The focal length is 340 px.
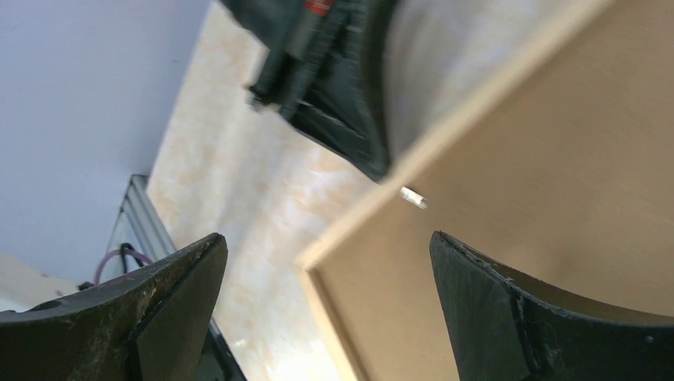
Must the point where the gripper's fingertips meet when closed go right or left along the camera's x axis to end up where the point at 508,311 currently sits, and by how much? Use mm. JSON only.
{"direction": "right", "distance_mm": 46}

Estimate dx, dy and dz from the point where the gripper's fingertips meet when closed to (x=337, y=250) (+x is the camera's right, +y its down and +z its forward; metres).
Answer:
(0.004, 0.026, 0.129)

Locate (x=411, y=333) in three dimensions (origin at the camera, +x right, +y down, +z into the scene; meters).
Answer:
(0.051, 0.097, 0.234)

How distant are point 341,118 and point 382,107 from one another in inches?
1.07

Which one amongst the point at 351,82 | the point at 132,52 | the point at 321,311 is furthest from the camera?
the point at 132,52

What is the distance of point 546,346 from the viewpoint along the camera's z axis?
0.07m

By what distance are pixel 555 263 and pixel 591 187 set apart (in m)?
0.04

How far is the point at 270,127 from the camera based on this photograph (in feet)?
1.19

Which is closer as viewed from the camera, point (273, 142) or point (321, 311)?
point (321, 311)

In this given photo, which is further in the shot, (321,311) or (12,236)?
(12,236)

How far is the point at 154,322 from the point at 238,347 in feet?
1.03

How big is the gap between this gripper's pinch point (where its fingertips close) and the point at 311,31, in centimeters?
10.7

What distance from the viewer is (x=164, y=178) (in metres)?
0.52

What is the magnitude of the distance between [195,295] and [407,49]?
231 mm

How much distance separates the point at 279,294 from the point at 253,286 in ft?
0.13

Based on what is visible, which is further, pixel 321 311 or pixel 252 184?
pixel 252 184

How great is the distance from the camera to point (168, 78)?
1.793 feet

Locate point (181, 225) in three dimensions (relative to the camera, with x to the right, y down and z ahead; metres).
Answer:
(-0.214, 0.046, 0.471)

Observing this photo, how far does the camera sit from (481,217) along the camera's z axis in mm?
214

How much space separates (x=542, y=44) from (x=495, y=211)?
0.10m

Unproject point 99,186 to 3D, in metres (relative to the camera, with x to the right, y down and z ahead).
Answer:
(-0.404, -0.011, 0.579)

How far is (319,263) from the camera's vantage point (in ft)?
0.94

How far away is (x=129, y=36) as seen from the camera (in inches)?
19.10

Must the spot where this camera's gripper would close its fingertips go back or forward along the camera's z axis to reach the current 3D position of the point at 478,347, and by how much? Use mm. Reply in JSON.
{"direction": "back", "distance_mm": 47}

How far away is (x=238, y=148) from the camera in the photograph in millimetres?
397

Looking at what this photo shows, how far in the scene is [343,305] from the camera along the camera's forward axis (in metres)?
0.27

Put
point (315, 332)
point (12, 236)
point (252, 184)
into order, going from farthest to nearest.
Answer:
point (12, 236), point (252, 184), point (315, 332)
